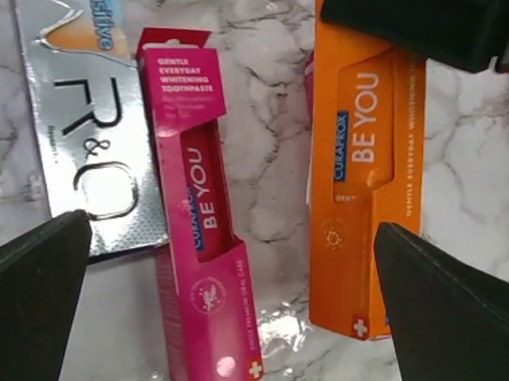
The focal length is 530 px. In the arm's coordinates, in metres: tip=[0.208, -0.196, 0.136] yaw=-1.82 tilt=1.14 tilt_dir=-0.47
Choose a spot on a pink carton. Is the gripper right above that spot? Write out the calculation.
Pink carton: at (202, 267)
Going straight down, the gripper lands at: (149, 253)
Gap right in the image ≈ 0.024 m
Gap up in the image ≈ -0.005 m
Image right, in the arm's axes = (cos(yaw), sin(yaw)) = (cos(-1.82), sin(-1.82)) = (-0.247, -0.969)
Image up, in the arm's axes = (-sin(yaw), cos(yaw)) = (0.969, -0.247)
Move = gap right * image right + gap up * image up = 0.024 * (-0.247, -0.969) + (-0.005) * (0.969, -0.247) = (-0.011, -0.022) m
New position = tip + move = (0.208, -0.196) + (-0.011, -0.022) = (0.197, -0.218) m
Length of the move = sqrt((-0.011)^2 + (-0.022)^2) = 0.025 m
Lined up (within 0.02 m)? 0.025 >= 0.02, so no
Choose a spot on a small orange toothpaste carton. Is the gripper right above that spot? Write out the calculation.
Small orange toothpaste carton: at (369, 82)
Going straight down, the gripper lands at: (149, 253)
Gap right in the image ≈ 0.081 m
Gap up in the image ≈ 0.073 m
Image right, in the arm's axes = (cos(yaw), sin(yaw)) = (cos(-1.82), sin(-1.82)) = (-0.247, -0.969)
Image up, in the arm's axes = (-sin(yaw), cos(yaw)) = (0.969, -0.247)
Move = gap right * image right + gap up * image up = 0.081 * (-0.247, -0.969) + 0.073 * (0.969, -0.247) = (0.051, -0.097) m
New position = tip + move = (0.208, -0.196) + (0.051, -0.097) = (0.259, -0.293) m
Length of the move = sqrt(0.051^2 + (-0.097)^2) = 0.110 m
Lined up (within 0.02 m)? 0.110 >= 0.02, so no
